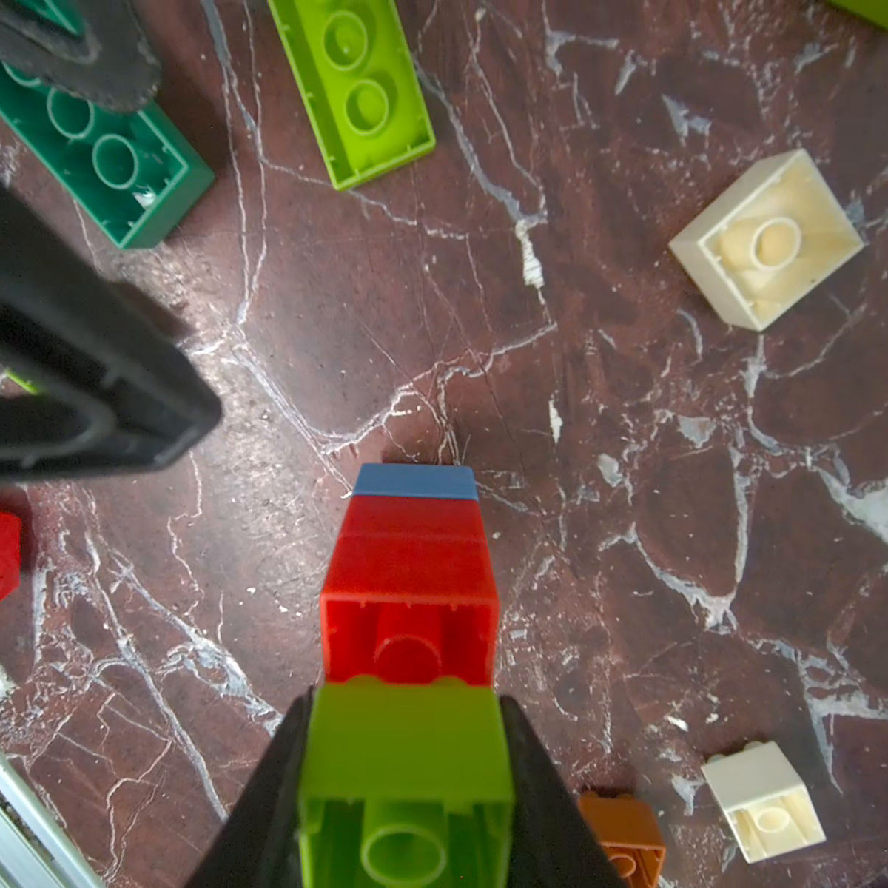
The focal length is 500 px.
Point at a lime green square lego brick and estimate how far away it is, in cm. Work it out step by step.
Location: (346, 44)
Edge pixels: (301, 96), (410, 60)
Size in pixels = sqrt((410 - 301)**2 + (96 - 60)**2) = 115 px
True size ~ 3.2 cm
Distance = focal length * true size / size in pixels = 500 * 3.2 / 115 = 13.9 cm
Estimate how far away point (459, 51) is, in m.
0.147
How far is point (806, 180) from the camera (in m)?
0.133
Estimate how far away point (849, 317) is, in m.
0.164
